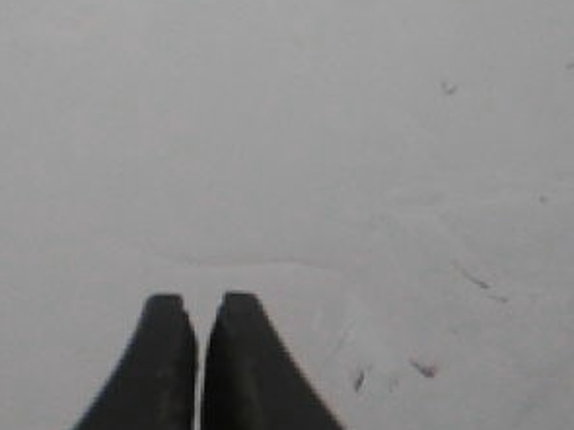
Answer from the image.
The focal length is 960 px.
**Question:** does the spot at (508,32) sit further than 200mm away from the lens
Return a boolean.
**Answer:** True

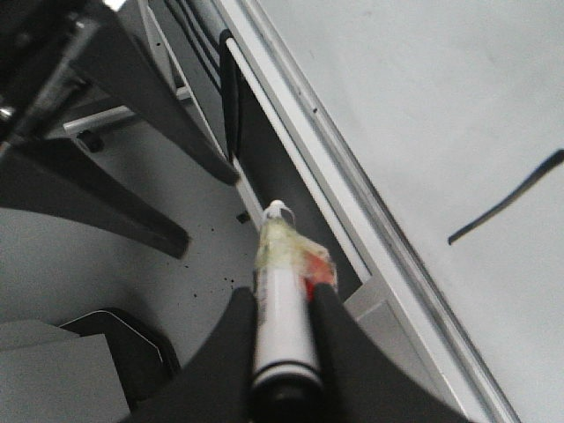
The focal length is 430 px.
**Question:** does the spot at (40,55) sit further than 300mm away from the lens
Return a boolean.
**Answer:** False

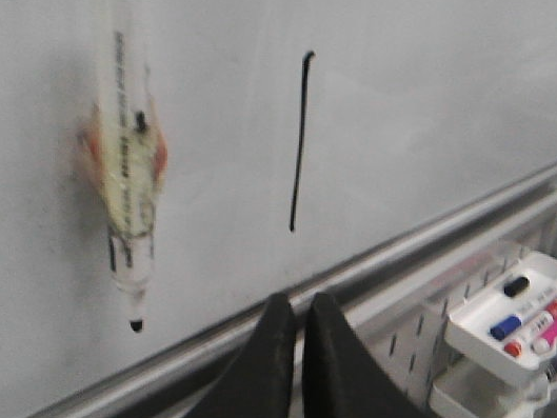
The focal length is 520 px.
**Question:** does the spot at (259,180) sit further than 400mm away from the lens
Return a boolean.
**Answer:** False

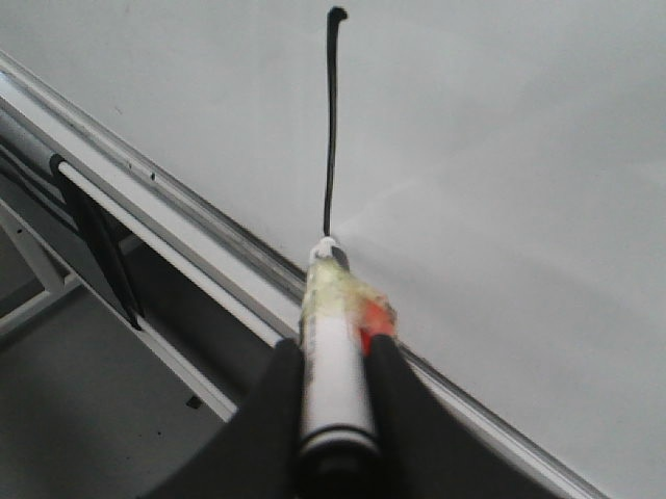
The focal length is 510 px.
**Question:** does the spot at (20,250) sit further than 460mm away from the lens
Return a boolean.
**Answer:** True

